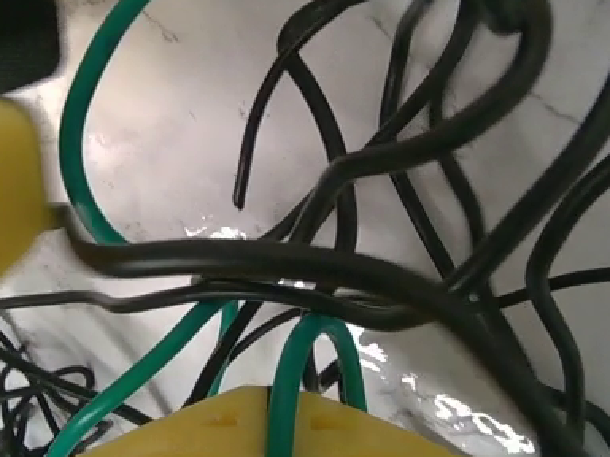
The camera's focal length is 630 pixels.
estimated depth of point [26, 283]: 6 inches
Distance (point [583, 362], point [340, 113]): 2 inches
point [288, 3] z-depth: 4 inches
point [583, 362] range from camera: 4 inches
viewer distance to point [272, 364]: 5 inches
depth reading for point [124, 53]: 5 inches
